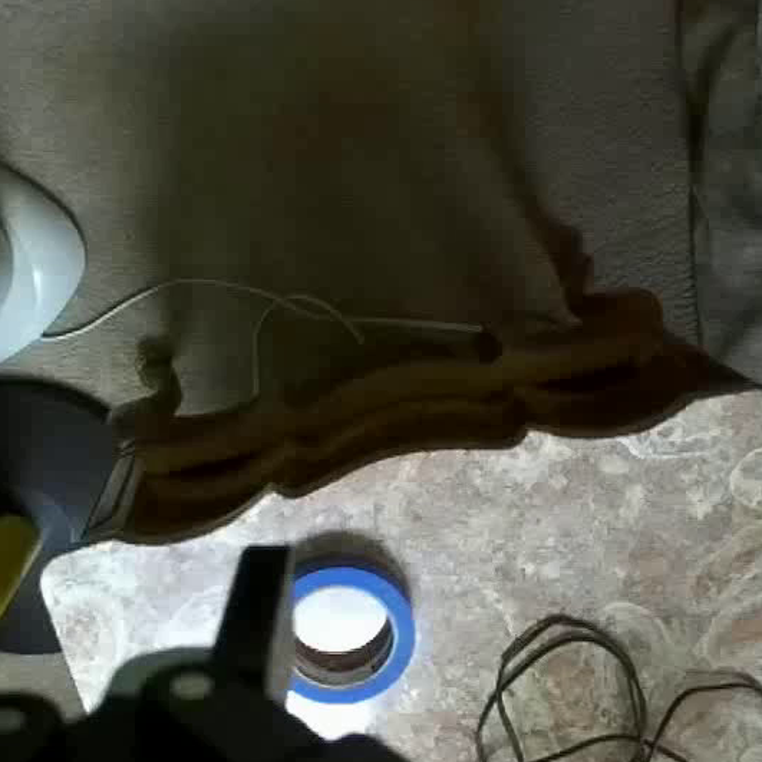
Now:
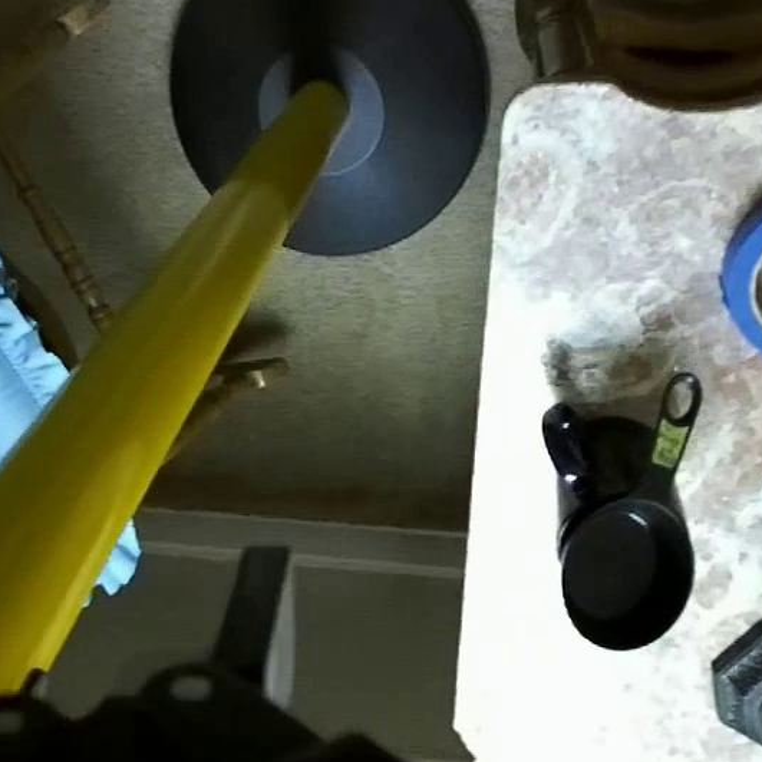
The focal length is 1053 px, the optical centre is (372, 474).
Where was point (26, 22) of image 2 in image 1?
out of view
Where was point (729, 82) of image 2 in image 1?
[226, 498]
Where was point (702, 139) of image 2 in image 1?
[204, 557]
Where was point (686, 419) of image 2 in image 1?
out of view
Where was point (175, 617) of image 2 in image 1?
out of view
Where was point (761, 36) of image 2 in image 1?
[266, 438]
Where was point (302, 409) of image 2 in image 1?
out of view
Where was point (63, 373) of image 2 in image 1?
out of view
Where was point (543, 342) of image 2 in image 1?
hidden
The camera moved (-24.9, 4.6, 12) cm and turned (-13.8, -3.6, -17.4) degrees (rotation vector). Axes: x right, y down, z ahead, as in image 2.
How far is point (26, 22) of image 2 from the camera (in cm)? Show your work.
Match in image 1: out of view, so can't triangulate
Depth by eye ≈ 115.5 cm
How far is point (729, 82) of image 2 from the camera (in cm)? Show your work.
Match in image 1: (226, 498)
Lens distortion: small
Without the rotation = (226, 498) rotated by (13.8, 3.6, 17.4) degrees = (328, 209)
Shift in x = 328 − 729 = -401 px
Pixels from centre = 328 − 372 = -44 px
Depth = (focal length × move right − pixels from centre × move ahead) ÷ shift = (1053 × (-24.9) − (-44) × 12) ÷ (-401) = (-26219.7 − (-528)) ÷ (-401) = -25691.7 ÷ (-401) = 64.1 cm
